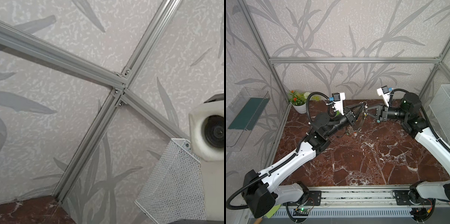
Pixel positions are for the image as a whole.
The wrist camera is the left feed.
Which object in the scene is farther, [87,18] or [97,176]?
[97,176]

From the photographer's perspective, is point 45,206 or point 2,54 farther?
point 45,206

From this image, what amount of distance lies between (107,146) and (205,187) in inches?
27.89

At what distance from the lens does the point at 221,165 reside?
162 millimetres

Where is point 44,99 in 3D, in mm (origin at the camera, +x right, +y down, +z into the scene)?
(-145, -25, 722)

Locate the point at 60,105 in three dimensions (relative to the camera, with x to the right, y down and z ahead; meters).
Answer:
(-0.117, -0.013, 0.764)

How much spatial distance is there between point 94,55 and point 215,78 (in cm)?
31.5

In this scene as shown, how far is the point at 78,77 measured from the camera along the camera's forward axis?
0.75m

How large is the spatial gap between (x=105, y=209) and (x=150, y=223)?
0.514ft

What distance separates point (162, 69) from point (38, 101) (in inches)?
12.96

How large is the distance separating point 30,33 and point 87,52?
14.5 cm

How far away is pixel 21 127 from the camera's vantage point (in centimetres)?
72.4

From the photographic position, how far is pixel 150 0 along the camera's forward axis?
75.7 centimetres

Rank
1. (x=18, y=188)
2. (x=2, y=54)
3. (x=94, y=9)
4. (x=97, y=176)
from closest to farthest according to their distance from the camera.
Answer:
(x=2, y=54) < (x=94, y=9) < (x=18, y=188) < (x=97, y=176)

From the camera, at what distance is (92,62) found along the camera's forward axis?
74.4 cm

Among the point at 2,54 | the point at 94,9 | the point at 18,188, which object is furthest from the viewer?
the point at 18,188

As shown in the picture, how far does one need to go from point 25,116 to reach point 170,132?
0.35 meters

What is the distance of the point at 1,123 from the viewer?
68.8cm

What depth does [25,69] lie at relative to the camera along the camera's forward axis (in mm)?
649

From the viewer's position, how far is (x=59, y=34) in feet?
2.14

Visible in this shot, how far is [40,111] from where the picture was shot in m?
0.74

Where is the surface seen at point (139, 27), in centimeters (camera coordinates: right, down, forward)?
(8.2, -21.8, 78.6)

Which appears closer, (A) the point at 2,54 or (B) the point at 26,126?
(A) the point at 2,54
